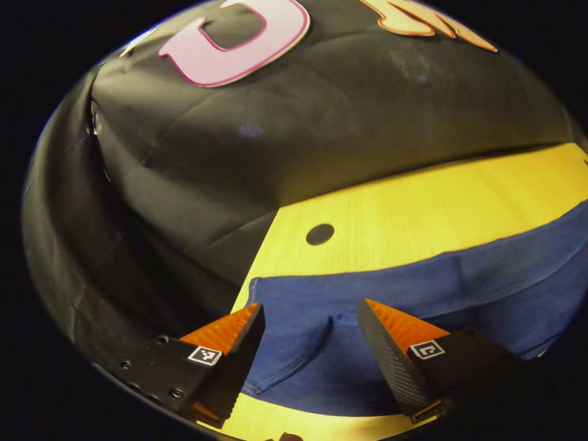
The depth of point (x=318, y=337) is 18.4 cm.
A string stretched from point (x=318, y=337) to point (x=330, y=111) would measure 36.8 cm.
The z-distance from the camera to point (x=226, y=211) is 48.3 cm.
